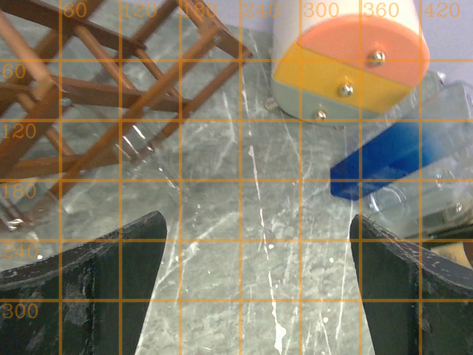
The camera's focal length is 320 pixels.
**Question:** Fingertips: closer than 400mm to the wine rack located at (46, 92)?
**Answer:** Yes.

